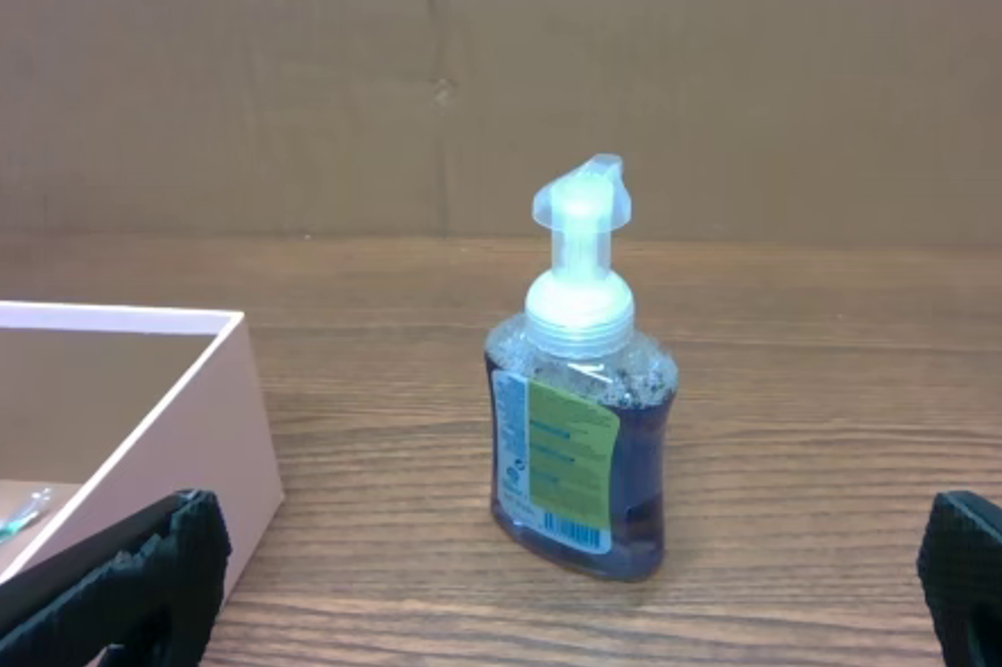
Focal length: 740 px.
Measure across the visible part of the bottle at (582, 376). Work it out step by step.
Actual size ~ 17.0 cm
Edge pixels: (582, 166), (582, 570)
Apparent size = 570 - 166 = 404 px
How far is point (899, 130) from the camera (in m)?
0.587
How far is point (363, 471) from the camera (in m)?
0.371
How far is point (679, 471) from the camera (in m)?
0.373
